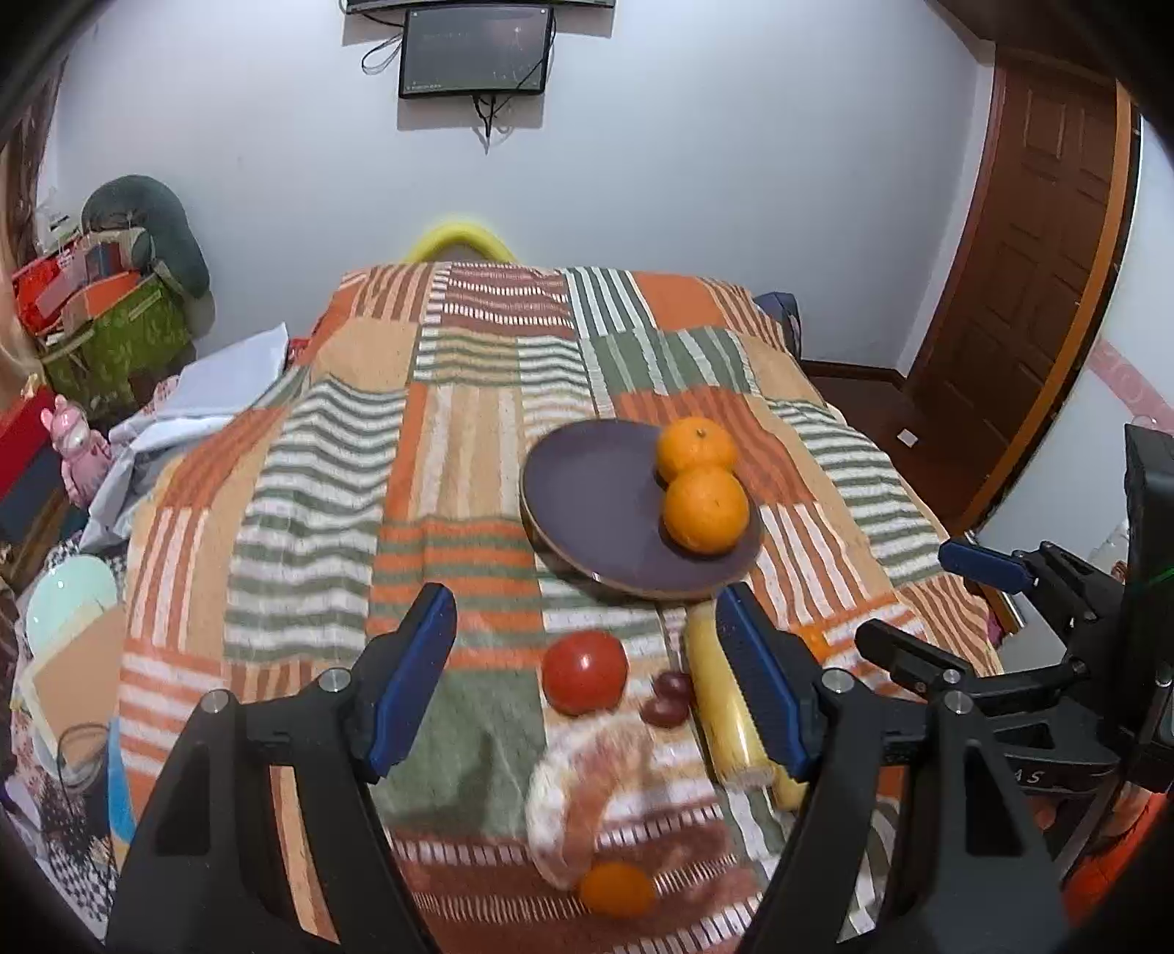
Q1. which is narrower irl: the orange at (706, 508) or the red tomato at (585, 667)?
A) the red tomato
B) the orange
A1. A

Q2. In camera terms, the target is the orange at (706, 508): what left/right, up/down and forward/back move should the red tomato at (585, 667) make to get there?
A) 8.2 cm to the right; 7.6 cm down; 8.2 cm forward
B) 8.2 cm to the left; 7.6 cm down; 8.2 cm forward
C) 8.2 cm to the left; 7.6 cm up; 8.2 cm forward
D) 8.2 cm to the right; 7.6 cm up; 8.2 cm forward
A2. D

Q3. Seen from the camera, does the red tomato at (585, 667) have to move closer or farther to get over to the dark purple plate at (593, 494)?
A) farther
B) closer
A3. A

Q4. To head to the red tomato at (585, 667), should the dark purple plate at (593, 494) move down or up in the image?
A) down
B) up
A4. A

